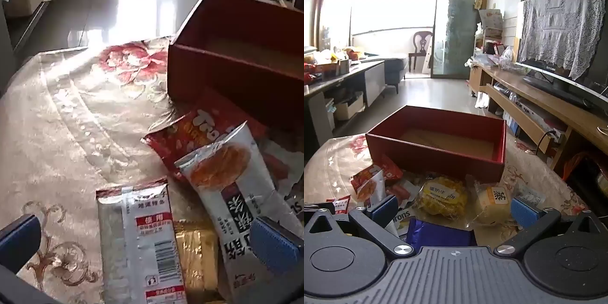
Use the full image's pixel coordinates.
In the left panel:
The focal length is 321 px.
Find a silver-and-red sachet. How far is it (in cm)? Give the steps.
Pixel: (138, 240)
Edge pixels: (101, 255), (176, 242)
Span in pixels = sqrt((176 - 101)^2 + (255 - 242)^2) = 76 px
Physical span: about 5.7 cm
Depth = focal length * physical span / span in pixels = 321 * 5.7 / 76 = 24.1 cm
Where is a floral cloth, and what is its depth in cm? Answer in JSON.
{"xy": [66, 120], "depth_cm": 33.7}
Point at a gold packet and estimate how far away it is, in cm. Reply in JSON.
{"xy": [196, 253], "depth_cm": 23.2}
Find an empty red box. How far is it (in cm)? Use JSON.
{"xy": [280, 77], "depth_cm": 27.6}
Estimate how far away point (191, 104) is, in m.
0.350
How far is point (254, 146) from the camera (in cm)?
24.6
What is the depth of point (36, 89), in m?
0.372
